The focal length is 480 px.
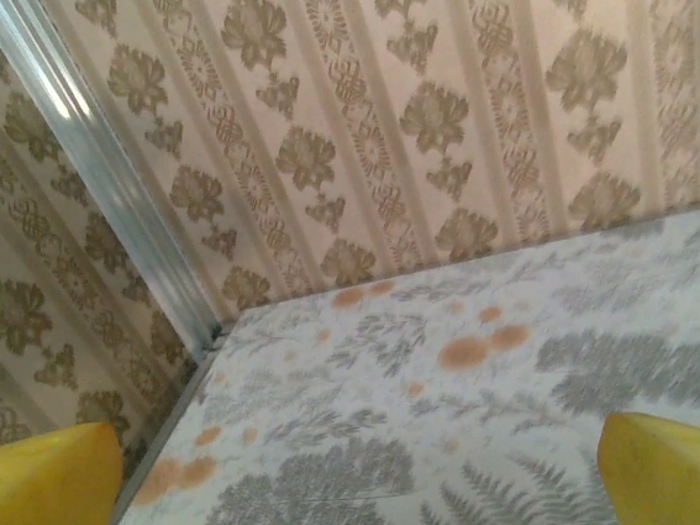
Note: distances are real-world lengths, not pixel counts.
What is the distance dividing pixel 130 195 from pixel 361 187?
0.266m

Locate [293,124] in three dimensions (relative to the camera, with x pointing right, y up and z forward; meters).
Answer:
(-0.060, 0.145, 0.507)

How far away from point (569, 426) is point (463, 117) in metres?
0.301

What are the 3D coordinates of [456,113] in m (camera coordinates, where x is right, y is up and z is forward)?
(0.105, 0.147, 0.475)

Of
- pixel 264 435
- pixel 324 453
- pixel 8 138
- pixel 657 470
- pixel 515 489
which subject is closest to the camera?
pixel 657 470

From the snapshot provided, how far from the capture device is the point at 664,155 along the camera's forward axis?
461 millimetres

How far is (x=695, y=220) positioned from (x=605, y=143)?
111mm

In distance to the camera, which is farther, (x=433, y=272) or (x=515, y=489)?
(x=433, y=272)

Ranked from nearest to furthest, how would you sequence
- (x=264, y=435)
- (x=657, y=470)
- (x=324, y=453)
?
(x=657, y=470) → (x=324, y=453) → (x=264, y=435)

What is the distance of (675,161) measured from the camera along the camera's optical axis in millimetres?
462

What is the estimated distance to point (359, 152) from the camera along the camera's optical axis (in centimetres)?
51.1

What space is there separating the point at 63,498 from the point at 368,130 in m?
0.459

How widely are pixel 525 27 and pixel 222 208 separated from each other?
1.205 ft

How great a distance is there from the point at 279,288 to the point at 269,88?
24.3 cm

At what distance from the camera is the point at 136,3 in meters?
0.469

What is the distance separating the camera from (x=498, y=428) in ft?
1.080

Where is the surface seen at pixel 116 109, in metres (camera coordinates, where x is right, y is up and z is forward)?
(-0.257, 0.168, 0.525)

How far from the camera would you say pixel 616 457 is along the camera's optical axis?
8.8cm

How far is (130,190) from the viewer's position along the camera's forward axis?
1.814 feet

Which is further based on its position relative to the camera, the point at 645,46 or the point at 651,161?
the point at 651,161

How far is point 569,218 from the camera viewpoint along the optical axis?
506mm

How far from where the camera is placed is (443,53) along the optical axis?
17.75 inches

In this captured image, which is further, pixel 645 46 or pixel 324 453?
pixel 645 46
